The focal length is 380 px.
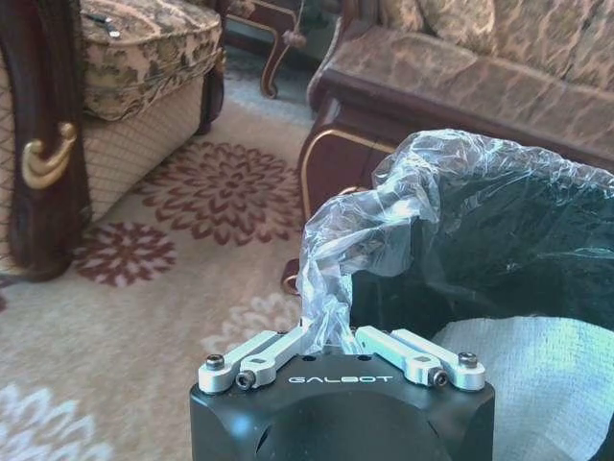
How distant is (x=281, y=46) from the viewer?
1.679 m

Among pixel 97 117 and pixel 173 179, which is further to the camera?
pixel 173 179

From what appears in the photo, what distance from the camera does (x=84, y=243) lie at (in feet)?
2.736

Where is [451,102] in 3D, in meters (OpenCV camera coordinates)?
(0.229, -0.215, 0.599)

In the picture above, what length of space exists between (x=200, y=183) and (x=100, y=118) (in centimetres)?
40.0

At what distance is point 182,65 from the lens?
2.781ft

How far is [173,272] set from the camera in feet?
2.748

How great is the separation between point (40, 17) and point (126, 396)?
57.1 cm

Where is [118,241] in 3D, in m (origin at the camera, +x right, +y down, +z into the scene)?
(-0.435, 0.010, 0.861)

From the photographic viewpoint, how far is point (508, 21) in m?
1.894

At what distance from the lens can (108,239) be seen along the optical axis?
0.860 m

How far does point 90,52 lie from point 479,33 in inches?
68.64

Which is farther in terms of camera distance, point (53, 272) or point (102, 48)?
point (53, 272)

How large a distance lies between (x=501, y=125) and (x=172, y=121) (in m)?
0.844

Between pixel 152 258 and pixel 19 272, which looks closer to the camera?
pixel 19 272

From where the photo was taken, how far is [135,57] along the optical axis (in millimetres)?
692

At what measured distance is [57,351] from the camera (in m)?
0.638

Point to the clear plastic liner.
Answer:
[336, 254]
